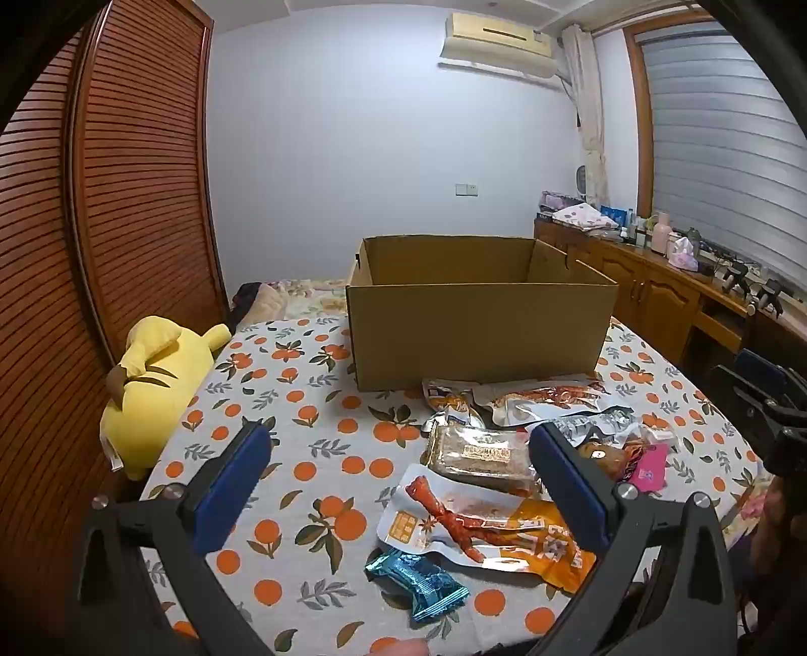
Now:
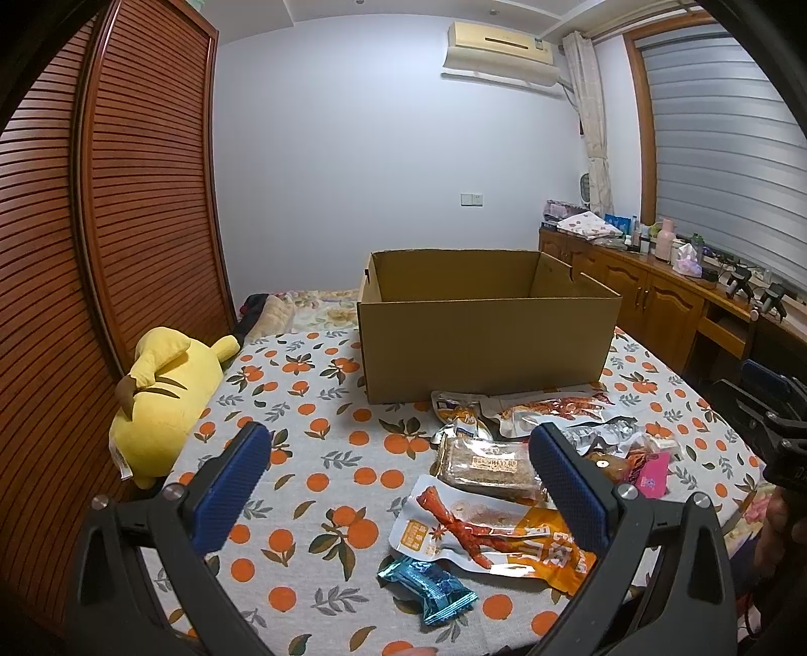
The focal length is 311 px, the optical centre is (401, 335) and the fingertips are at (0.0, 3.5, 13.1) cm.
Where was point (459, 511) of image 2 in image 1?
[450, 502]
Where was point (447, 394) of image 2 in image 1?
[438, 382]
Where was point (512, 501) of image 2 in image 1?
[505, 492]
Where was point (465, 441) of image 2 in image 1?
[457, 430]
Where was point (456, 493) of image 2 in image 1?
[447, 483]
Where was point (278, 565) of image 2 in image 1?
[264, 557]
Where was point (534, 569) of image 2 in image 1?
[528, 564]
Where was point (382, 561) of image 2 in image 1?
[370, 554]
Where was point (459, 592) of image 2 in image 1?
[449, 587]
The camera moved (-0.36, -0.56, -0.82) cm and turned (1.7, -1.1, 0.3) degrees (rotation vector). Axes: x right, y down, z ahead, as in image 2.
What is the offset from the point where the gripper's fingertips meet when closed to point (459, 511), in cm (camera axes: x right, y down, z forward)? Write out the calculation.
In image 1: (450, 502)
Lens distortion: too large to triangulate
Estimated depth ≈ 20.6 cm
Right of the camera ≈ 4.4 cm
Down from the camera ≈ 13.4 cm
Offset = (right, down, depth) - fingertips = (4.4, 13.4, 20.6) - (0.0, 3.5, 13.1) = (4.4, 9.9, 7.5) cm
Is that point where the fingertips would close? no
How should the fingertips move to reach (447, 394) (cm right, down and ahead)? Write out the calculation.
In image 1: (438, 382)
Lens distortion: small
Without the rotation = (438, 382) rotated by (-1.7, 1.1, -0.3) degrees = (445, 391)
Shift in y = 391 - 394 = -3 px, too small to triangulate
Estimated depth ≈ 33.8 cm
Right of the camera ≈ 5.0 cm
Down from the camera ≈ 6.6 cm
Offset = (right, down, depth) - fingertips = (5.0, 6.6, 33.8) - (0.0, 3.5, 13.1) = (5.0, 3.1, 20.7) cm
Is that point where the fingertips would close? no
